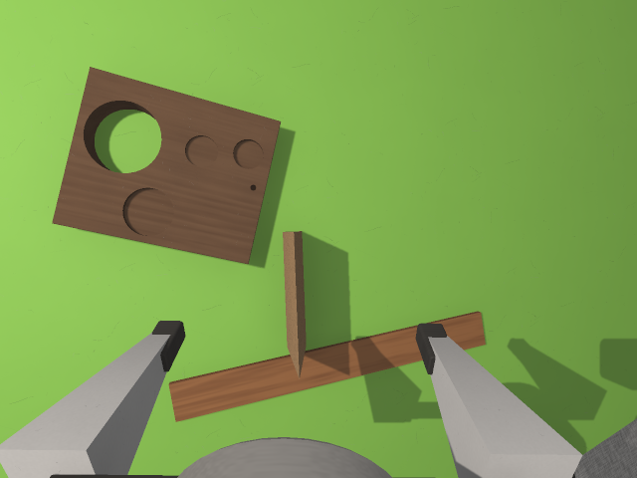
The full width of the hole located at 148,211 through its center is 4cm.
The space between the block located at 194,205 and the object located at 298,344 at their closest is 2cm.
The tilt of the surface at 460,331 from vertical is 90 deg.
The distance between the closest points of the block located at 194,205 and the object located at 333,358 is 9cm.
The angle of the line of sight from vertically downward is 11 deg.
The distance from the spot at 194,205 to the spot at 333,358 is 18cm.
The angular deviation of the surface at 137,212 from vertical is 90 deg.
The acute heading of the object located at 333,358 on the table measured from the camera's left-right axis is 10 deg.
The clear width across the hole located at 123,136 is 5cm.
